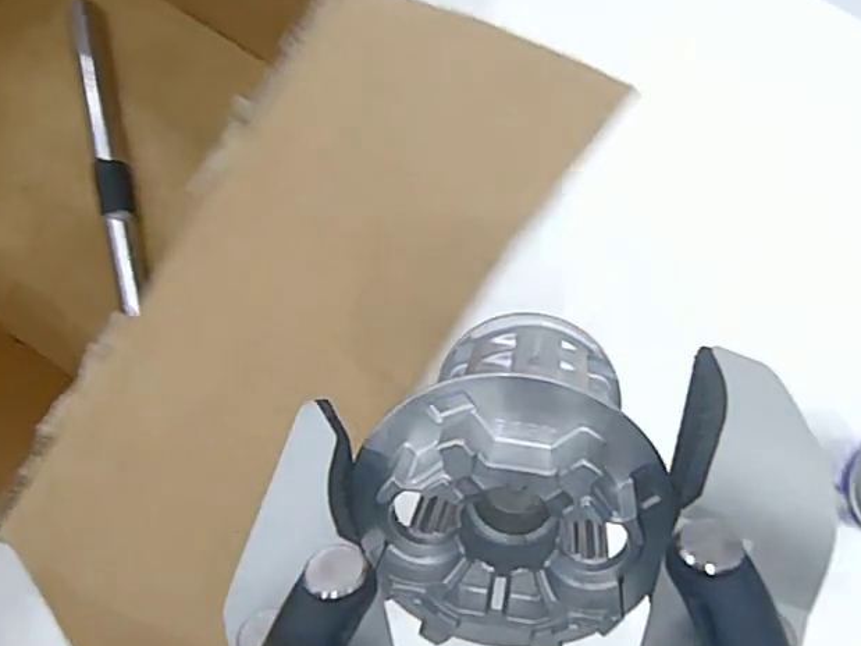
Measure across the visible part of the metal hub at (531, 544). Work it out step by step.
Actual size ≈ 5.4 cm
Opposite edges: (441, 377), (582, 639)
Size in the image = sqrt((582 - 441)^2 + (639 - 377)^2) = 298 px
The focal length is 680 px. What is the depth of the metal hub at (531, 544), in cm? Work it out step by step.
Depth = focal length * actual size / size in the image = 680 * 5.4 / 298 = 12.3 cm
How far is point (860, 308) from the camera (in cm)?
37.7
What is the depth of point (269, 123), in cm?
22.6
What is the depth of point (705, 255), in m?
0.383
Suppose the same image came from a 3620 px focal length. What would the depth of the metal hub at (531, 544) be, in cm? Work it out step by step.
Depth = focal length * actual size / size in the image = 3620 * 5.4 / 298 = 65.6 cm
